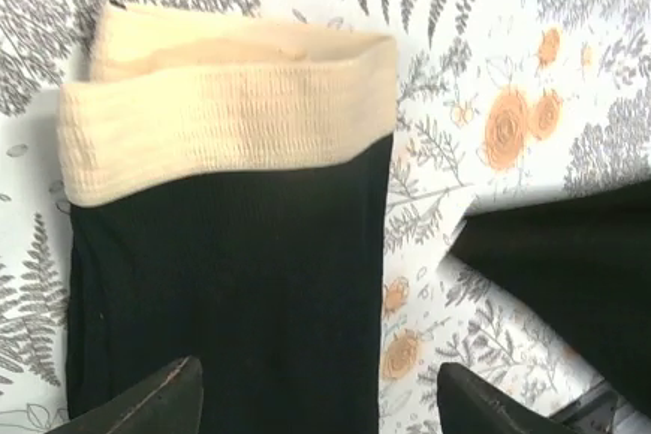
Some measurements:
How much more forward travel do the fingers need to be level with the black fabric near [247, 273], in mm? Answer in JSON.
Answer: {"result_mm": 73}
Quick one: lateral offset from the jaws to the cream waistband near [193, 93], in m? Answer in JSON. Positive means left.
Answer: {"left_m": 0.04}
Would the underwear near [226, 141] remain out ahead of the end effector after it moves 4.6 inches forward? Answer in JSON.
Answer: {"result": false}
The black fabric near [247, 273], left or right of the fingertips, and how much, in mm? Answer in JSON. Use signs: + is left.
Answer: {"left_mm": 28}
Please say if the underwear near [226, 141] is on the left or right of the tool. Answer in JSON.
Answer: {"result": "left"}
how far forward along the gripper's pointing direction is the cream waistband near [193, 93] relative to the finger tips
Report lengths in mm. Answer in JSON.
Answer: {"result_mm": 84}
